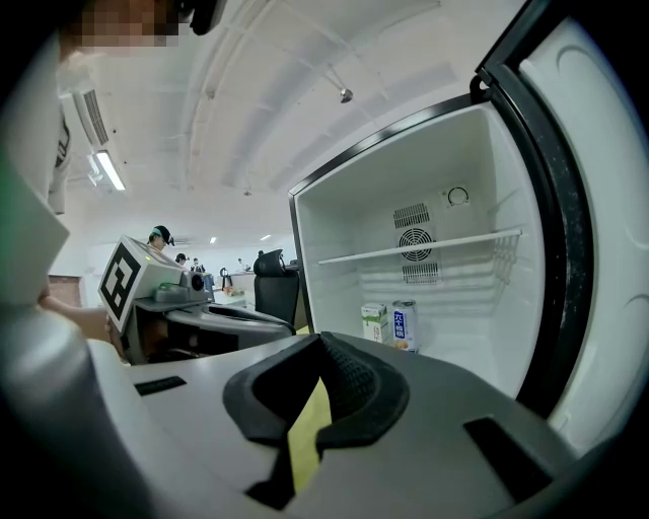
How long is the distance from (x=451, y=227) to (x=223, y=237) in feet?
16.597

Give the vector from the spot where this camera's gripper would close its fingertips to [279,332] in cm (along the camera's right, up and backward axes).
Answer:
(-2.7, -0.6, -0.5)

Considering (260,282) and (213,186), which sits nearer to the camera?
(260,282)

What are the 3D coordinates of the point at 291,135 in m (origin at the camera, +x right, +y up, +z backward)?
(-0.588, 2.360, -2.471)

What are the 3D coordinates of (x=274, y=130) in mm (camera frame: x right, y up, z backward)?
(-868, 2319, -2252)

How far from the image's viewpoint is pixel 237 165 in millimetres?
2824

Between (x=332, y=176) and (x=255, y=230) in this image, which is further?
(x=255, y=230)

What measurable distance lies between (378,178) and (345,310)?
1.050 ft

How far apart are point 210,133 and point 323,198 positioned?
10.027 ft

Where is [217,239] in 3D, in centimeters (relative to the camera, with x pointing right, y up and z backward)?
(-316.4, 54.0, -411.0)

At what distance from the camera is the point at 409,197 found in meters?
0.343

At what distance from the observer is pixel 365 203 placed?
41.0 centimetres

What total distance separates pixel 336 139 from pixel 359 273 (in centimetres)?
340.7

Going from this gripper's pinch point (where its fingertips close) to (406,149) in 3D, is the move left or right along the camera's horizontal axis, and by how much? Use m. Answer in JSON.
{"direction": "right", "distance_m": 0.134}

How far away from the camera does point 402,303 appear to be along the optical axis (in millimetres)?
291

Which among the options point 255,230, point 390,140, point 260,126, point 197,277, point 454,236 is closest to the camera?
point 197,277

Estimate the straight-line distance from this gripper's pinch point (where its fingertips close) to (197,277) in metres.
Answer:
0.137

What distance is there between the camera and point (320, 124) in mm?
2319

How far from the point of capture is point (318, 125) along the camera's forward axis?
7.680ft

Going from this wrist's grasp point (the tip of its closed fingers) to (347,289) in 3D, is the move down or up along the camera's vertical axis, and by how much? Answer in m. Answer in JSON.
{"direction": "down", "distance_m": 0.034}

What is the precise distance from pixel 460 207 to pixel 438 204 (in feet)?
0.170

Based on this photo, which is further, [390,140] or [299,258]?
[299,258]

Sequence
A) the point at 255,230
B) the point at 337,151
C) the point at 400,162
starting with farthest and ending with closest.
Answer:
the point at 255,230, the point at 337,151, the point at 400,162

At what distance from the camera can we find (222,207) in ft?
11.503

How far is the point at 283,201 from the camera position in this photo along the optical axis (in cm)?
398.6

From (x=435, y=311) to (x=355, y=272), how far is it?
24.2 centimetres

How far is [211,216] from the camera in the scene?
356.1 centimetres
